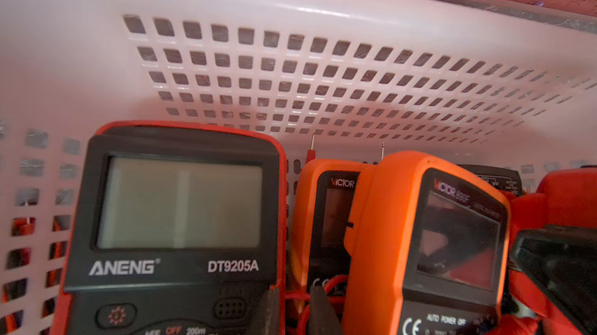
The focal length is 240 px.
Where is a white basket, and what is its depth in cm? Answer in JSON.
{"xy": [519, 88], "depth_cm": 14.0}
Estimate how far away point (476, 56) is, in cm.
11.7
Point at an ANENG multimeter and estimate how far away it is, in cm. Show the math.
Location: (175, 263)
Edge pixels: (71, 240), (283, 282)
Size in the image = √((283 - 71)² + (282 - 240)²) = 216 px
Real size ≈ 8.2 cm
Depth = focal length · real size / size in the image = 240 · 8.2 / 216 = 9.1 cm
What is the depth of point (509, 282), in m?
0.123
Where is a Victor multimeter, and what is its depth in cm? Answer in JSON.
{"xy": [427, 233], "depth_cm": 9.8}
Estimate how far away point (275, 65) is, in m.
0.117
